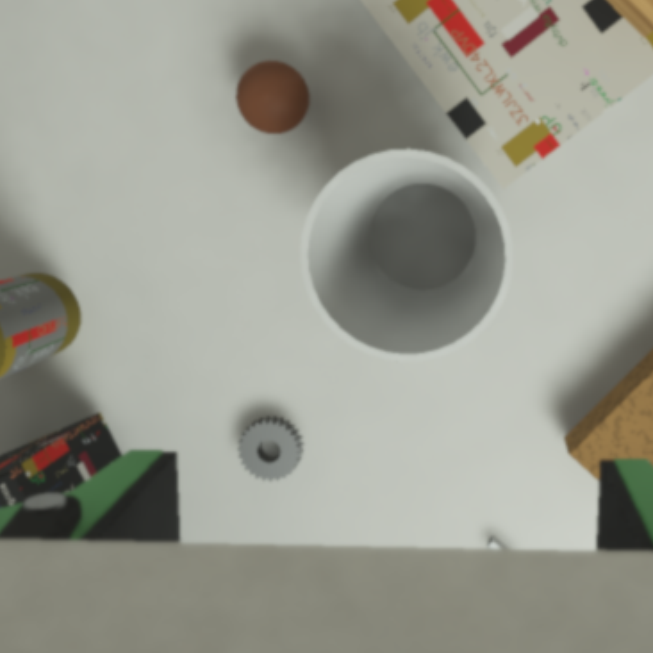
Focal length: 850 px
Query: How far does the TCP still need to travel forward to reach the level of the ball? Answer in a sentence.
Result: The approach depth from the fingertips to the ball is about 0.270 m.
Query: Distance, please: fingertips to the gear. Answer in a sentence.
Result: Distance from the claw tips to the gear is estimated at 0.323 m.
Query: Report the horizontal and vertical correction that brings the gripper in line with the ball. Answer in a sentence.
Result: The planar move that aligns the end effector with the ball is 0.074 m to the left and 0.074 m up.
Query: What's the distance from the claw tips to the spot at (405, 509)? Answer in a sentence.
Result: The Euclidean distance from the gripper fingertips to the spot at (405, 509) is 0.328 m.
